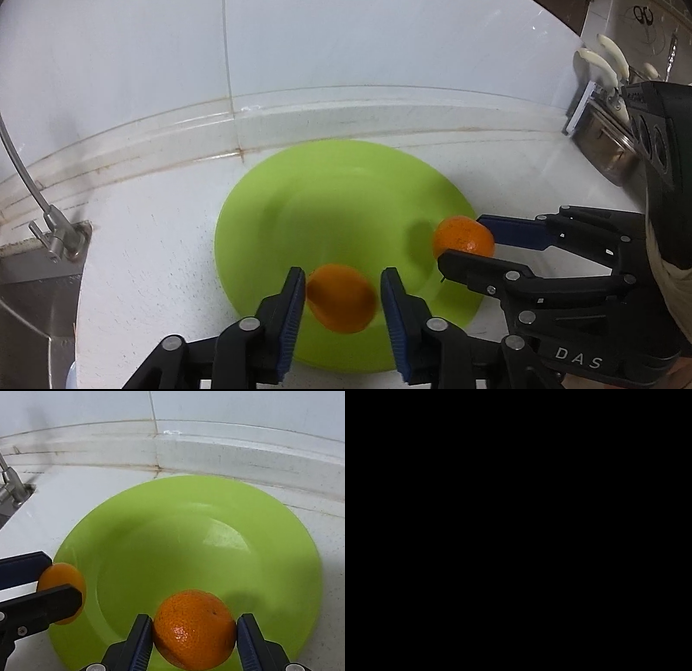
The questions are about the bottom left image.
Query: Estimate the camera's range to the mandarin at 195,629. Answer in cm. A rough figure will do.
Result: 10 cm
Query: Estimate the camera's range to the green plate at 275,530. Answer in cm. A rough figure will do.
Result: 21 cm
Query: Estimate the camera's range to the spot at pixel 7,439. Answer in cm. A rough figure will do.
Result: 43 cm
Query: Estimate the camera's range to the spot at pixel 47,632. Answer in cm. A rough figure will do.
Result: 19 cm
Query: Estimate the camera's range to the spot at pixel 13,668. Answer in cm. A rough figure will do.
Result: 17 cm
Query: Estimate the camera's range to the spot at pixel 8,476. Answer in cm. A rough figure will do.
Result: 34 cm
